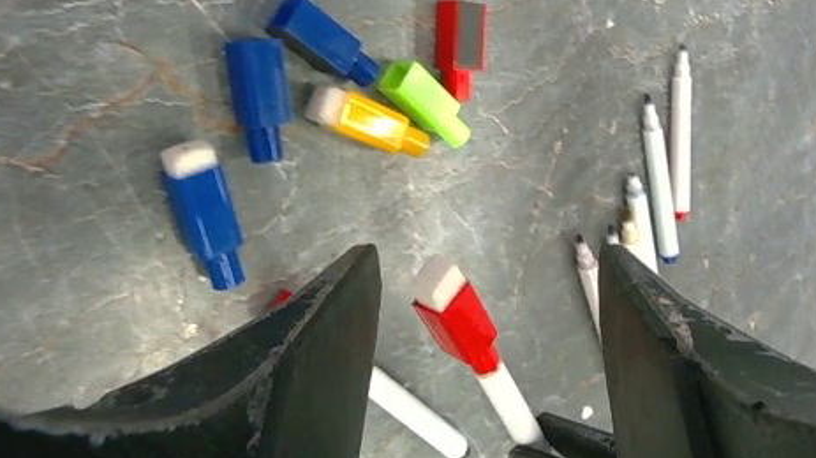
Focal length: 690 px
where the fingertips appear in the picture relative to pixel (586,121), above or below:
below
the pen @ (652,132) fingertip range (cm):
18.7
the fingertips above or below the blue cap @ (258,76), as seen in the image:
below
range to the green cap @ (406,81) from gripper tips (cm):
8.4
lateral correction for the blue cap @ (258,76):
left
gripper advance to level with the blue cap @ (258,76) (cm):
5.5
